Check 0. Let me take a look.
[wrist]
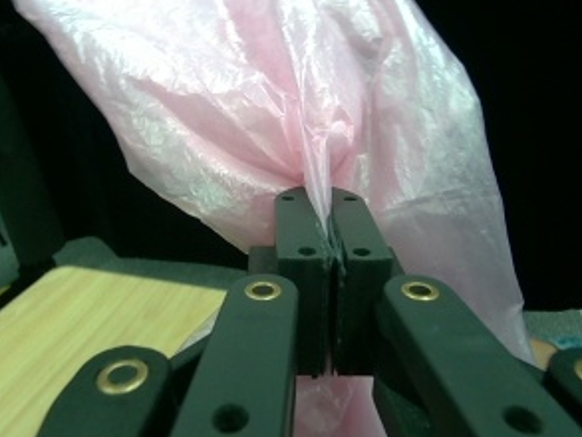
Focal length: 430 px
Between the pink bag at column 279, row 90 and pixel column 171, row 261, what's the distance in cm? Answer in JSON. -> {"answer_cm": 152.7}
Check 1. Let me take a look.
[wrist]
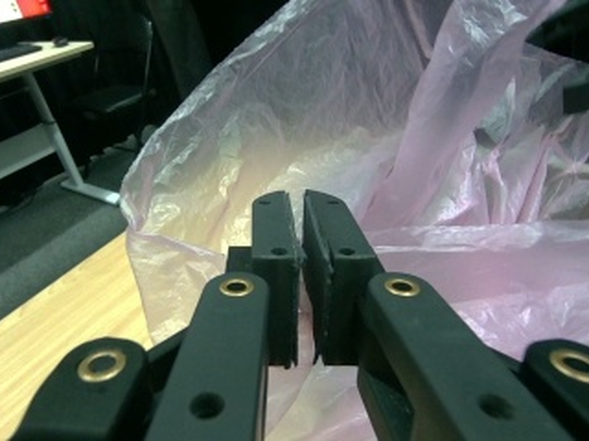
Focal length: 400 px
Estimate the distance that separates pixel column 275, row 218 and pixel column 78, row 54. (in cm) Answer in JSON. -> {"answer_cm": 180.9}
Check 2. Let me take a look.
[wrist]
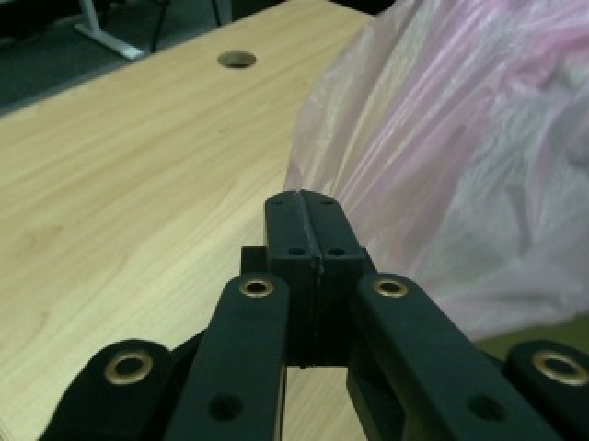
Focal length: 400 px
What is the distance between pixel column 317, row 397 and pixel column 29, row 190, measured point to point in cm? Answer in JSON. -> {"answer_cm": 28.8}
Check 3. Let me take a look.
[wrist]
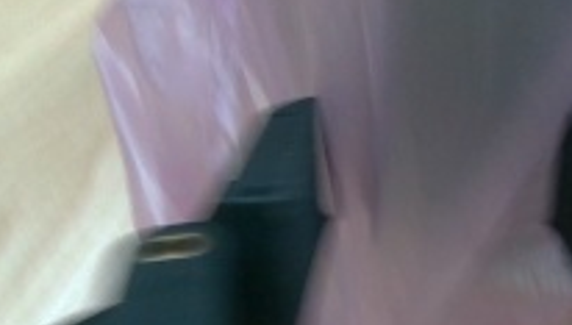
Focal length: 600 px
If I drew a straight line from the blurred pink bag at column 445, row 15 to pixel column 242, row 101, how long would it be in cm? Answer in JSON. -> {"answer_cm": 16.2}
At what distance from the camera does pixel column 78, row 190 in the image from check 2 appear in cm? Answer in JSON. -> {"answer_cm": 33.1}
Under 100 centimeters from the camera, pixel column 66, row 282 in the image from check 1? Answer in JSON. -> {"answer": true}
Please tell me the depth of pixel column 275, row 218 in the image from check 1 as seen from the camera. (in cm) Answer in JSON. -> {"answer_cm": 10.7}
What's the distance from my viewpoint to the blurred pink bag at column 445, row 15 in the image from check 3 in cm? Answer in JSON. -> {"answer_cm": 8.2}
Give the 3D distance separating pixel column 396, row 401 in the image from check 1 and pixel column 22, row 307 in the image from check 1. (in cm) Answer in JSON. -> {"answer_cm": 54.1}
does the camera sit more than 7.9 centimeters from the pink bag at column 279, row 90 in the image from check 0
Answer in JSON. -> {"answer": true}
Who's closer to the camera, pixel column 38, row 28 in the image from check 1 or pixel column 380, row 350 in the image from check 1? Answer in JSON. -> {"answer": "pixel column 380, row 350 in the image from check 1"}
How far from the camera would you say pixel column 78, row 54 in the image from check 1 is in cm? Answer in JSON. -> {"answer_cm": 154.3}
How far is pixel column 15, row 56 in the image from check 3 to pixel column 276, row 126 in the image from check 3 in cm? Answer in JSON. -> {"answer_cm": 22.3}
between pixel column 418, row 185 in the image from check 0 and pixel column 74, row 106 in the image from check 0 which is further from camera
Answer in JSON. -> {"answer": "pixel column 74, row 106 in the image from check 0"}
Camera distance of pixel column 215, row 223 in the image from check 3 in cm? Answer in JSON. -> {"answer_cm": 7.9}
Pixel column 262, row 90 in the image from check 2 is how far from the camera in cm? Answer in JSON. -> {"answer_cm": 45.8}
